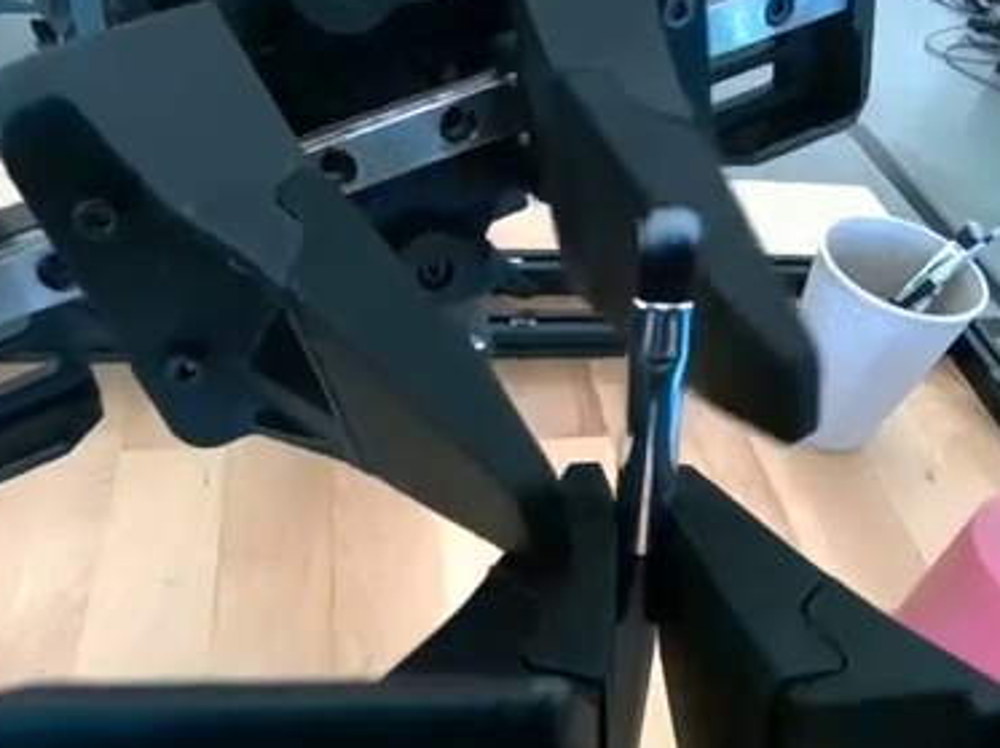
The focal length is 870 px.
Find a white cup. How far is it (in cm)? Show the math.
Location: (886, 344)
Edge pixels: (807, 284), (921, 382)
Size in pixels = sqrt((921 - 807)^2 + (382 - 284)^2) = 150 px
Real size ≈ 7.5 cm
Depth = focal length * real size / size in pixels = 870 * 7.5 / 150 = 43.5 cm
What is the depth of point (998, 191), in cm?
256.8
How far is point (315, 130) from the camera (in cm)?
13.8
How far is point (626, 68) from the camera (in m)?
0.11
